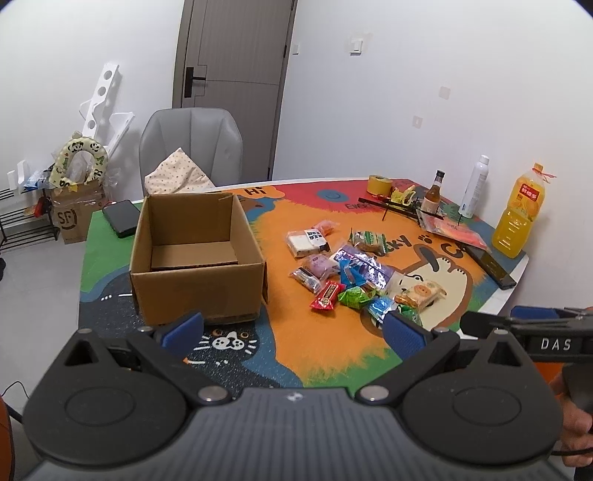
### Estimate the distance from the camera to the surface at (x=126, y=60). In millimeters, please.
Approximately 1278 millimetres.

### Give the pixel coordinates of a grey chair.
(x=191, y=147)

### How far is the surface at (x=230, y=99) from where the picture was taken in millimeters?
I'd estimate 1842 millimetres.

